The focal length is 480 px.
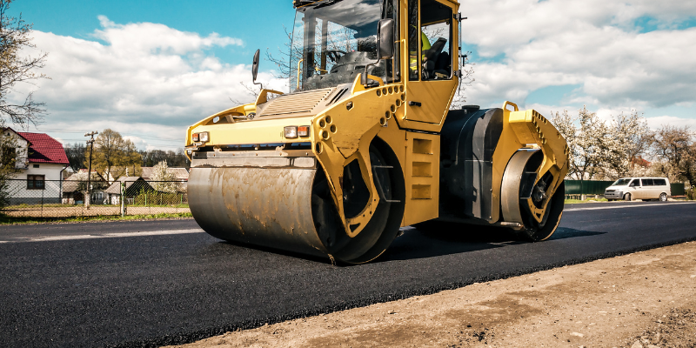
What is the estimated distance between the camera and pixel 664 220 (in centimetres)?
1149

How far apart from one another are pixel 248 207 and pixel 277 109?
3.92 feet

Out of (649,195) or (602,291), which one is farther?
(649,195)

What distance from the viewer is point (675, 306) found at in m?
3.76

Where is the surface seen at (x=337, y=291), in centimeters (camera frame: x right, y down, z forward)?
(-8, 96, 394)

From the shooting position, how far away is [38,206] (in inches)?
691

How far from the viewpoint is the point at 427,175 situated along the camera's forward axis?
5.68m

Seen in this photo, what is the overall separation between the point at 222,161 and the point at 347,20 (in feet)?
7.75

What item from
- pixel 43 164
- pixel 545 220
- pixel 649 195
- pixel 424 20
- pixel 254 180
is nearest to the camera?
pixel 254 180

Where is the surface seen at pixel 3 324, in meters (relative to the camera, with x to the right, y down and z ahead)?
(-2.09, 0.91, 2.93)

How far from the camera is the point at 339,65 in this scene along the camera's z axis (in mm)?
5891

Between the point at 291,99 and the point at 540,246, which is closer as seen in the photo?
the point at 291,99

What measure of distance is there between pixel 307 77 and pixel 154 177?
225 feet

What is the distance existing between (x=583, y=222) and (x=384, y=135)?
795cm

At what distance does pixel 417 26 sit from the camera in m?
5.72

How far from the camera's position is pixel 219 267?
15.3ft

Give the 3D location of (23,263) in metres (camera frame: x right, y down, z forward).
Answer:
(-3.13, 0.86, 4.65)

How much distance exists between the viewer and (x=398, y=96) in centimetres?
521

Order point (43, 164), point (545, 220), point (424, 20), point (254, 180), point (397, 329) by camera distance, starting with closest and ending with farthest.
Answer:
1. point (397, 329)
2. point (254, 180)
3. point (424, 20)
4. point (545, 220)
5. point (43, 164)

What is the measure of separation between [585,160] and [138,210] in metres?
37.6

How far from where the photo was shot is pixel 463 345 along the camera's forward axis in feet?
9.13

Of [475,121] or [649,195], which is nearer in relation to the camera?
[475,121]

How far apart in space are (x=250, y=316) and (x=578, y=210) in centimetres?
1440
